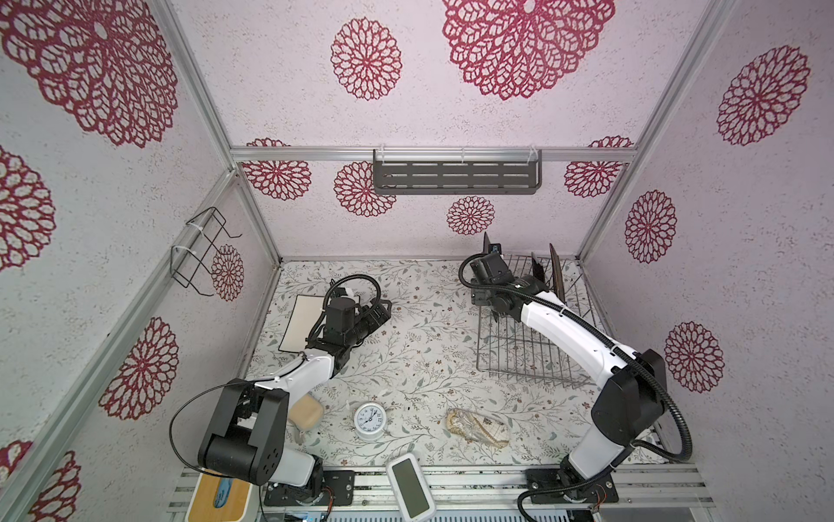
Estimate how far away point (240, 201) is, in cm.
103.5
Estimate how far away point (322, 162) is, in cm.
97.9
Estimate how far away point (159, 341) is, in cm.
71.1
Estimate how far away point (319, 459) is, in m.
0.681
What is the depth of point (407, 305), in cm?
110.2
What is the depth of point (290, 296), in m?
1.128
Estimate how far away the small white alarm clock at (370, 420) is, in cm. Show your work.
True span: about 9.6 cm
Edge pixels: (356, 407), (383, 434)
Apparent span = sqrt((383 - 356)^2 + (434 - 407)^2) = 38 px
Focal length: about 320 px
Depth = focal length * true span / apparent span = 320 * 9.6 / 38 = 80.8 cm
